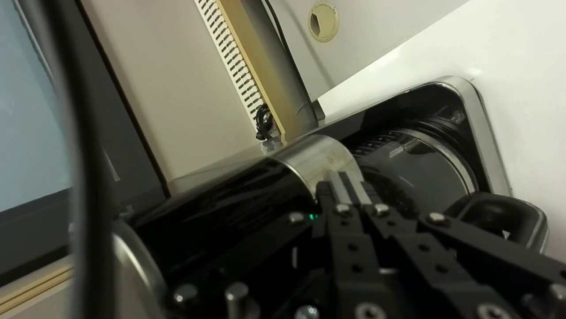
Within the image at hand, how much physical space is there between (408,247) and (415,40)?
0.344 m

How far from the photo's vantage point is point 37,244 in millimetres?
433

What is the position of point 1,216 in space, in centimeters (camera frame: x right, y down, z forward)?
(-37.7, 7.4, 43.2)

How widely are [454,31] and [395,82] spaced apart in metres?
0.086

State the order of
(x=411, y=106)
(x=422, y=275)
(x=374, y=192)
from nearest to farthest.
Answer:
(x=422, y=275), (x=374, y=192), (x=411, y=106)

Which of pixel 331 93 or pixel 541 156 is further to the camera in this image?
pixel 331 93

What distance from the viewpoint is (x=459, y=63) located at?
0.350 meters

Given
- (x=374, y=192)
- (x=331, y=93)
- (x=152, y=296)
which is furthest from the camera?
(x=331, y=93)

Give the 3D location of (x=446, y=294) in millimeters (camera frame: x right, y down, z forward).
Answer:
(39, 32, 78)

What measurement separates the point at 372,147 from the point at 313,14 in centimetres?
40.8

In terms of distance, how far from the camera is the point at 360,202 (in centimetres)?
13.9

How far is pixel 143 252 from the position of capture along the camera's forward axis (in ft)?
0.397

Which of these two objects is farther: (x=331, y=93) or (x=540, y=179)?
(x=331, y=93)

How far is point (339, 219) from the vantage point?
0.401 feet

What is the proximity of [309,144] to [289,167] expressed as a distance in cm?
3.0

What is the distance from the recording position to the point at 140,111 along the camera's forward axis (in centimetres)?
49.9

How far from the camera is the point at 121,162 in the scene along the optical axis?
0.460 m

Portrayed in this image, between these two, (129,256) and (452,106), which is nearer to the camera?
(129,256)

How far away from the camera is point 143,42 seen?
1.790 feet

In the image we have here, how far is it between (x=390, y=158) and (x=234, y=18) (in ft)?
1.399

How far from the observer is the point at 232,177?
6.48 inches

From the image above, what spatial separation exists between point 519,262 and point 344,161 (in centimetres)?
10.6

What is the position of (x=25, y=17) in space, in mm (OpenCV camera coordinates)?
(-367, -203, 461)
